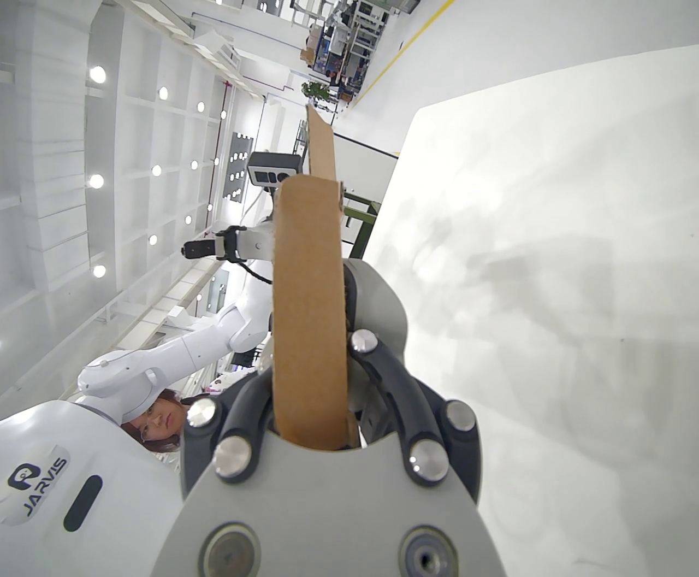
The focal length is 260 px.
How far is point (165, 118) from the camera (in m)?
4.707
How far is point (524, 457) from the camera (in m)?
0.189
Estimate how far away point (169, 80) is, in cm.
436.6
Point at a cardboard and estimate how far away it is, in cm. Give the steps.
Pixel: (309, 359)
Opposite edges: (274, 281), (343, 276)
Size in the image = √((343 - 274)² + (281 - 276)²) = 69 px
True size ≈ 2.0 cm
Distance from the camera = focal length · true size / size in the image = 260 · 2.0 / 69 = 7.5 cm
